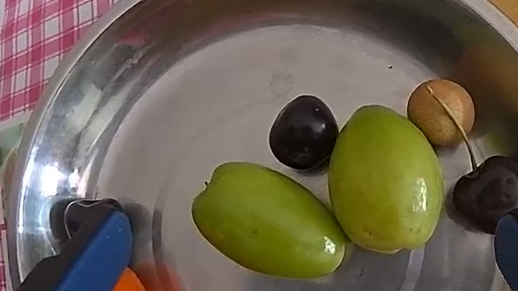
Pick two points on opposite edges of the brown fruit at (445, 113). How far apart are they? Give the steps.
Physical span ≈ 2.6 cm
Opposite edges: (419, 84), (467, 137)
Span in pixels = sqrt((467 - 419)^2 + (137 - 84)^2) = 72 px
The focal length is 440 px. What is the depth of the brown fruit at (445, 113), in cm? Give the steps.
Depth = focal length * physical span / span in pixels = 440 * 2.6 / 72 = 15.9 cm
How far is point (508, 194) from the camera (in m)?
0.140
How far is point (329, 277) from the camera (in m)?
0.161
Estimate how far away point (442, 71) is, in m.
0.176
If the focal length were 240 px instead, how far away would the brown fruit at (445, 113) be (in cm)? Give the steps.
Depth = focal length * physical span / span in pixels = 240 * 2.6 / 72 = 8.7 cm
